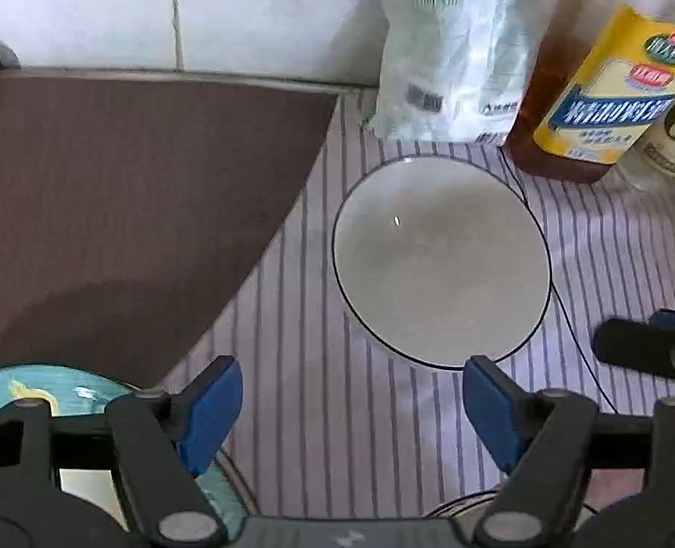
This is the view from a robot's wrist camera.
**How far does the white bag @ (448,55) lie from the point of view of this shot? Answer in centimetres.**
29.1

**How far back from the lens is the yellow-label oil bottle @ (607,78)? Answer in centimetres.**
26.4

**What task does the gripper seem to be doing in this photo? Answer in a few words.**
Reaching for or placing dishes

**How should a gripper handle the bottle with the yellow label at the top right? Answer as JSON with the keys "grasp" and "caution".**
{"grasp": "close the jaws around the sides of the bottle's body", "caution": "keep it upright so that any liquid does not spill"}

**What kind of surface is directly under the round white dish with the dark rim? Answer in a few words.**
A striped cloth

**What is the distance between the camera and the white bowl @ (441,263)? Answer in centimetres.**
30.0

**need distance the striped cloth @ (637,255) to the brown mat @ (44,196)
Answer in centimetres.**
39.9

